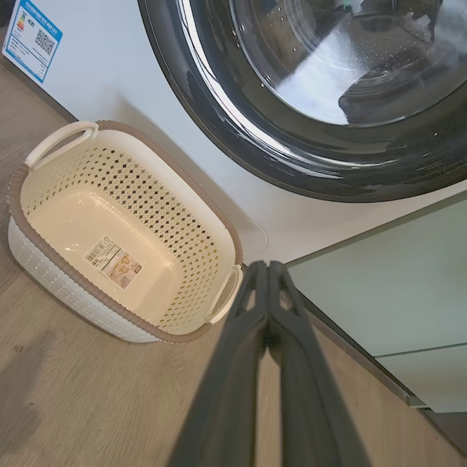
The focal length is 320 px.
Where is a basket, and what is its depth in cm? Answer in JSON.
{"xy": [124, 242], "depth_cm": 54.4}
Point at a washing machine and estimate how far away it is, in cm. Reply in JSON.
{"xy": [340, 109], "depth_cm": 41.2}
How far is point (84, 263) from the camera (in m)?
0.486
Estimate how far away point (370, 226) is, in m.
0.539
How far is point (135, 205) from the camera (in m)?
0.559
